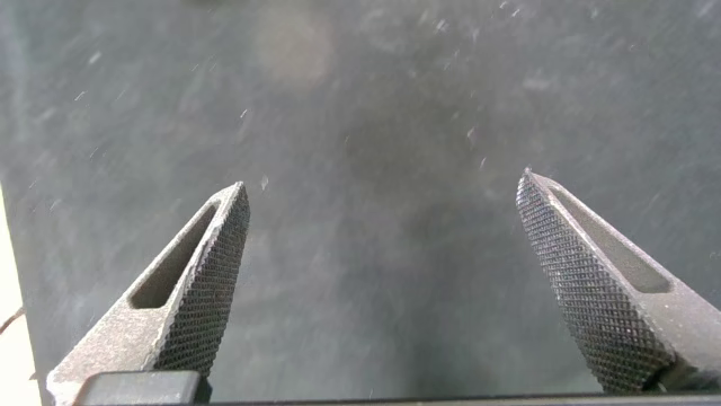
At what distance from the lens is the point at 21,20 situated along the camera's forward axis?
1.086 ft

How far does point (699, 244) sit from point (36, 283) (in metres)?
0.52

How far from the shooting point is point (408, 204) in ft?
0.94

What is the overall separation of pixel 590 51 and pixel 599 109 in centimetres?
5.2

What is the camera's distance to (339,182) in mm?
294

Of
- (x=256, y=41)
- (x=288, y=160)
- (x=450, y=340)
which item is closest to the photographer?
(x=450, y=340)

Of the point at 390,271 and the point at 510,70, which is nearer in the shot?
the point at 390,271

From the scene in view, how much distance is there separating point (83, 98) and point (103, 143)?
47mm

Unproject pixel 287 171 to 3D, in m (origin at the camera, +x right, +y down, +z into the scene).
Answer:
(-0.053, -0.024, 0.298)

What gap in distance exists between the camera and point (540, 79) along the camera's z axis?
0.30 meters

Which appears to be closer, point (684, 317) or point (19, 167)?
point (684, 317)

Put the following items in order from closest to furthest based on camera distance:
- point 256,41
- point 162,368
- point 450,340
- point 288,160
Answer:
point 162,368 < point 450,340 < point 288,160 < point 256,41

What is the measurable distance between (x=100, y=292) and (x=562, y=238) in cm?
33.0

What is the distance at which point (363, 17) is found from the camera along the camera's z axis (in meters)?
0.32

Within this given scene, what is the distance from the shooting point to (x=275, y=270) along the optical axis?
286mm

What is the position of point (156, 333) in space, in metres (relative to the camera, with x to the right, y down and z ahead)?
(-0.038, 0.025, 0.070)

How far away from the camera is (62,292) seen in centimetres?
29.3

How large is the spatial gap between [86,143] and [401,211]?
0.28 metres

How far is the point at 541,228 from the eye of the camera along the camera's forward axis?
0.11m

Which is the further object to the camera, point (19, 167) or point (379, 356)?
point (19, 167)

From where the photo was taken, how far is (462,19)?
31.3 cm

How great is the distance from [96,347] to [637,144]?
1.177ft

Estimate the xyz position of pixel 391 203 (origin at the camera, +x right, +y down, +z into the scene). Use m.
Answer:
(0.030, 0.001, 0.288)
